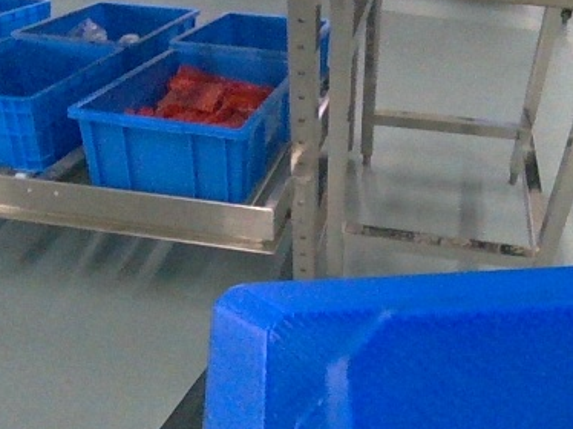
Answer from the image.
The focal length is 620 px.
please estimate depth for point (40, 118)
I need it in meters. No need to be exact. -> 1.3m or so.
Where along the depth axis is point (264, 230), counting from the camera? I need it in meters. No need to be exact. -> Estimated at 1.2m.
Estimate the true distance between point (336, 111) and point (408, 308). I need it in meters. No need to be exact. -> It comes to 1.2m.
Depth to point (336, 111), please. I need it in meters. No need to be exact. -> It's about 1.2m away.
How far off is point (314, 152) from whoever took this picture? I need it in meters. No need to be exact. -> Approximately 1.2m.
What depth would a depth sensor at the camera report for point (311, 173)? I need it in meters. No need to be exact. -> The depth is 1.3m.
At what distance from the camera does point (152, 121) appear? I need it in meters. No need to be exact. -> Estimated at 1.2m.
